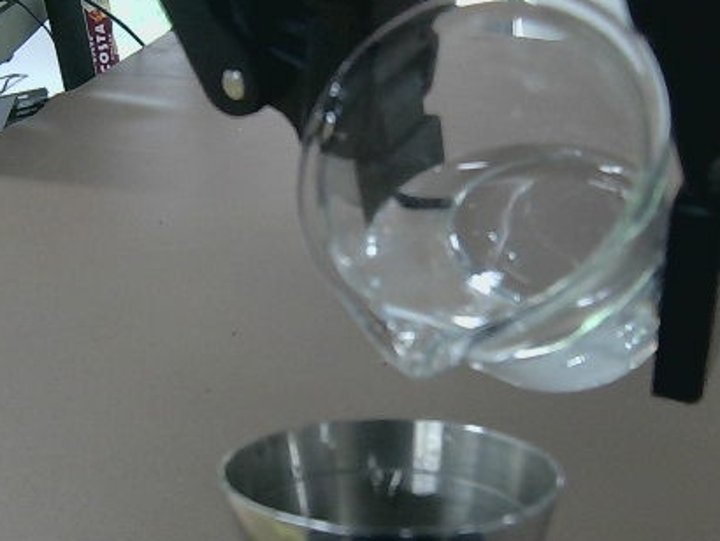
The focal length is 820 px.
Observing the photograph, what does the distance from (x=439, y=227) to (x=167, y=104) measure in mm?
805

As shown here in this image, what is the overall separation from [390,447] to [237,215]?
0.514 meters

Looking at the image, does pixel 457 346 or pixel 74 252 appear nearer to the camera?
pixel 457 346

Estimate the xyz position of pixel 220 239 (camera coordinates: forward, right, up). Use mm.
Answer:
(600, -103, 23)

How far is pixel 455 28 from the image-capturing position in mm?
112

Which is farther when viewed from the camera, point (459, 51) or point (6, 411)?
point (6, 411)

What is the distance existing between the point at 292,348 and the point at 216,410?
67 mm

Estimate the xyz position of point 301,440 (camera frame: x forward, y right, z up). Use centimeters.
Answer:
(13.2, -1.0, -2.8)

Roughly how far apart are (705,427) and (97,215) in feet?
1.501

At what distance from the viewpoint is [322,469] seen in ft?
0.437

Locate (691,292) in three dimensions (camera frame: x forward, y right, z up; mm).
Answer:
(114, 45, -3)

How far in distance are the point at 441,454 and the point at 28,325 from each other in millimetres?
428

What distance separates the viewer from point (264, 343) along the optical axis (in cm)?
48.3

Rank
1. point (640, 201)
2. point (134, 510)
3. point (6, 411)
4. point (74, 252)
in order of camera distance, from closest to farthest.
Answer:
point (640, 201) → point (134, 510) → point (6, 411) → point (74, 252)

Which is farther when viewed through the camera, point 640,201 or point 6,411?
point 6,411

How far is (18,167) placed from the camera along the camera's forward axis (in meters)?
0.730

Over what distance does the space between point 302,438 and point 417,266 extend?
0.036m

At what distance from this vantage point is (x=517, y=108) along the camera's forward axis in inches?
4.47

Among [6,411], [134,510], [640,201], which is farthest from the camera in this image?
[6,411]

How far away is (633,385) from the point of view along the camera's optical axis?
1.463 feet

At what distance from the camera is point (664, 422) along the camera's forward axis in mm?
418

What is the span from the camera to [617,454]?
399 millimetres

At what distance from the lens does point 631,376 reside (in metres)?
0.452
